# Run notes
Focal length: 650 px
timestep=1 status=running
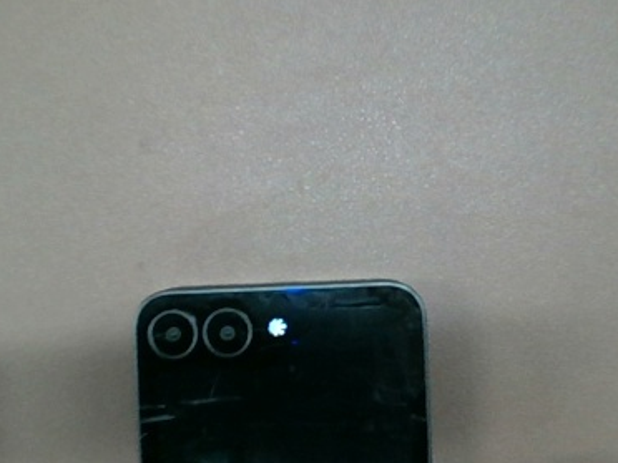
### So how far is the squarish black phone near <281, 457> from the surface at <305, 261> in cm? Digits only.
5

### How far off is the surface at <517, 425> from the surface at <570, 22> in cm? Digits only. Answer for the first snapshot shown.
11

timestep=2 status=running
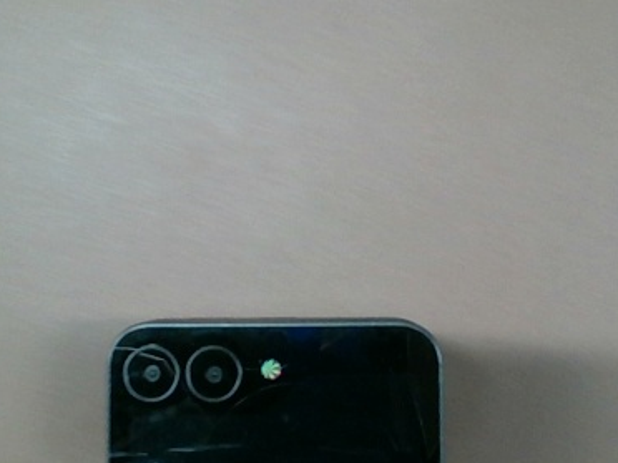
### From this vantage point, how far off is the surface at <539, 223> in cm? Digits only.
17

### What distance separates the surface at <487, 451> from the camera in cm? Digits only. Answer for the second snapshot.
17

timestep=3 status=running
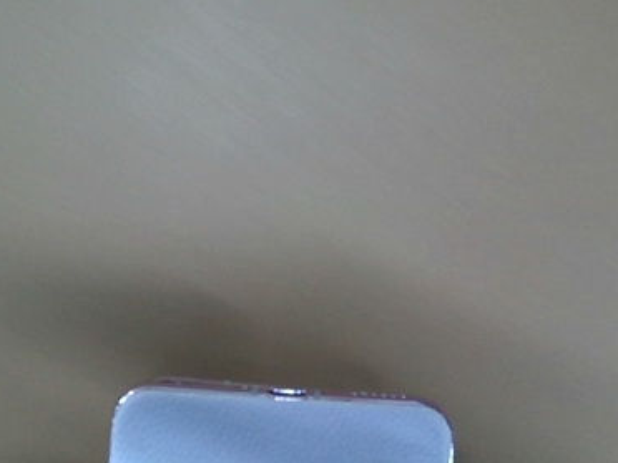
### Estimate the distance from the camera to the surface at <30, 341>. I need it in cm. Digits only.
20

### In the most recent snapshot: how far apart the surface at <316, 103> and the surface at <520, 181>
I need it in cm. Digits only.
7

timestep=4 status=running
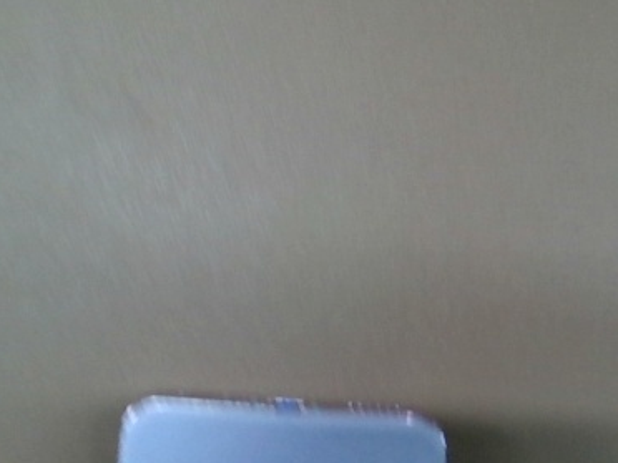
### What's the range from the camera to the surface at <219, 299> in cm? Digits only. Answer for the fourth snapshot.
16

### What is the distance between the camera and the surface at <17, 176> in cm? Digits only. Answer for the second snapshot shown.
17

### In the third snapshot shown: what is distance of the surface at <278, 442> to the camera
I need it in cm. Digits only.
13

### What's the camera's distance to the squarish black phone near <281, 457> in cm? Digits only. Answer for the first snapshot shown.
15

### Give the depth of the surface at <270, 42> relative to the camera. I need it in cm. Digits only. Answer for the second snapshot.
17

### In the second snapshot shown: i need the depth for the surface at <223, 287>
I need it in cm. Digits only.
17

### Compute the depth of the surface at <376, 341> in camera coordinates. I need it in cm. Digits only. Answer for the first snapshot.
15

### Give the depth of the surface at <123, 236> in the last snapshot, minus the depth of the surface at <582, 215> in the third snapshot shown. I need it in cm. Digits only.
-4

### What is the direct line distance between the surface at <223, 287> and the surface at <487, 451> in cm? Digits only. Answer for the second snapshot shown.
8

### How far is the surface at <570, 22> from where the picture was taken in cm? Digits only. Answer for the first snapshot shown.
17

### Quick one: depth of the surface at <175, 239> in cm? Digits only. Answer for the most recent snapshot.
16

